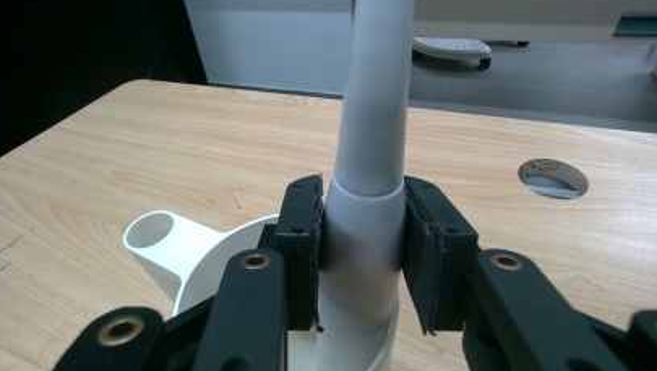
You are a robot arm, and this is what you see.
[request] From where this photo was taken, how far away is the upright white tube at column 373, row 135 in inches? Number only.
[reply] 3.0
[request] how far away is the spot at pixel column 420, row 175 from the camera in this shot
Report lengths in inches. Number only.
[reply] 11.8
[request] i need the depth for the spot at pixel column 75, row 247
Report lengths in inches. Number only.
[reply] 11.0
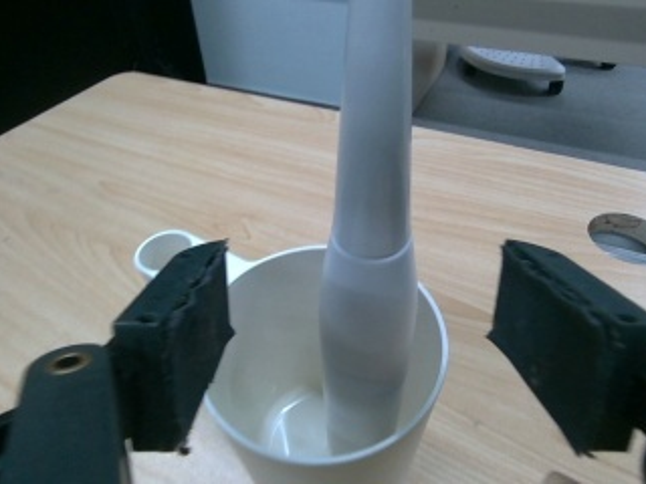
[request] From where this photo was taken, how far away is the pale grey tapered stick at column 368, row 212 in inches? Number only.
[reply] 3.5
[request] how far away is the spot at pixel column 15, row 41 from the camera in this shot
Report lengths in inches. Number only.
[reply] 44.2
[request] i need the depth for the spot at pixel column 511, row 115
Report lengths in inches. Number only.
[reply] 60.2
